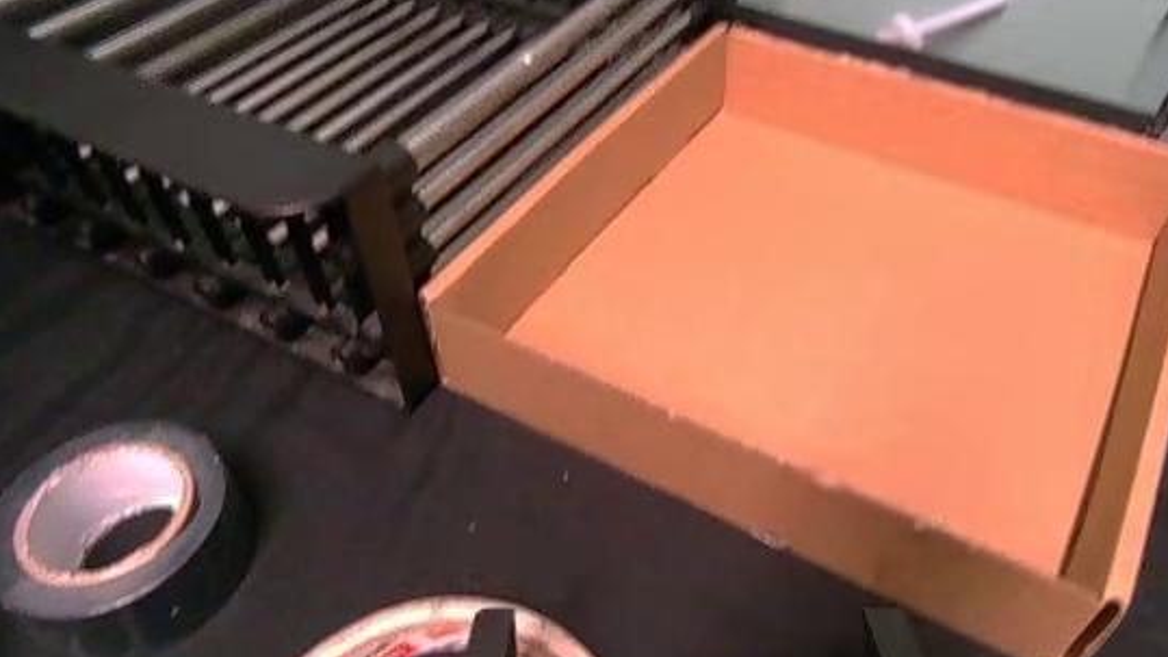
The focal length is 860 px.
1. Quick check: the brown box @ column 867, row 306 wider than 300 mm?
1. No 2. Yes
1
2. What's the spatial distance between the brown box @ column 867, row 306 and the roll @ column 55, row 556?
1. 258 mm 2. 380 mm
1
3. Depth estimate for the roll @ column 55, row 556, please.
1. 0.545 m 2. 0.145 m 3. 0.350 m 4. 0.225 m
4
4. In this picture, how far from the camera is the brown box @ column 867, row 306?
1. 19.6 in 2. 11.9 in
2
